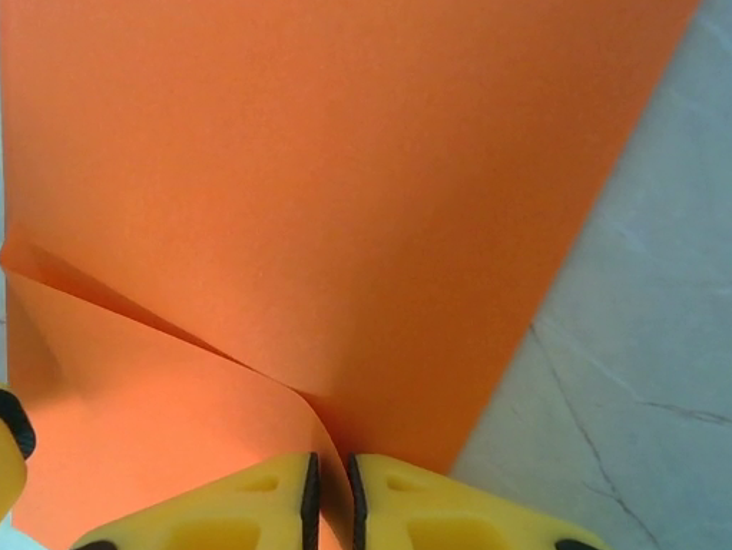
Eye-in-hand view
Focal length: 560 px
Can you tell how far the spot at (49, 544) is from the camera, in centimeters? Approximately 15 cm.
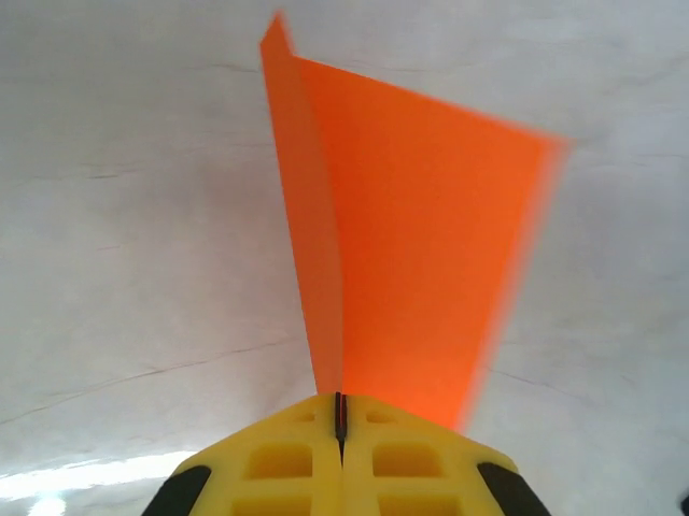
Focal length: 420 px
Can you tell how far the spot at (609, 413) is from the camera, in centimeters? Approximately 29 cm.
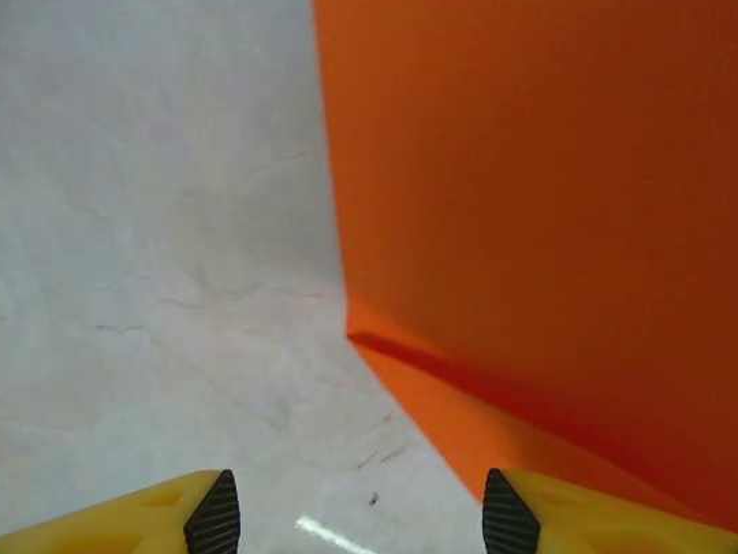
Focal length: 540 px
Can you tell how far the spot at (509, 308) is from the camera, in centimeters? Approximately 11 cm.
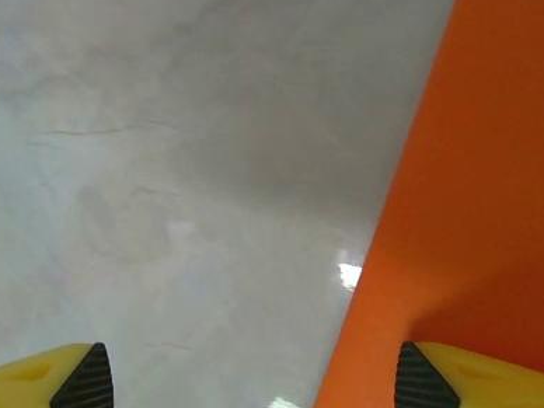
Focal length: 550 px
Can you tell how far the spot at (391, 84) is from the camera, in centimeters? Approximately 9 cm.
